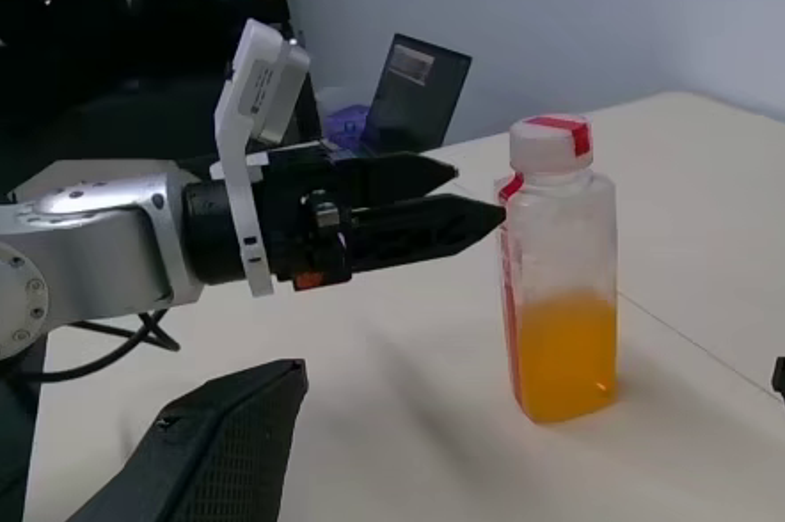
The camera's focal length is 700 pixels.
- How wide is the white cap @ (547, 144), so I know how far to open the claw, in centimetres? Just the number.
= 3.8
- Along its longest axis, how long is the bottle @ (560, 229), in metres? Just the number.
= 0.162
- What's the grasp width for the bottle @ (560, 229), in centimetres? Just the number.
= 5.8
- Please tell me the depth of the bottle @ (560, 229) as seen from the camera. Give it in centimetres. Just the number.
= 32.6
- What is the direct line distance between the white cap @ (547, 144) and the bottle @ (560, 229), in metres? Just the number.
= 0.040
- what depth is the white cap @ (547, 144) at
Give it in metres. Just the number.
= 0.308
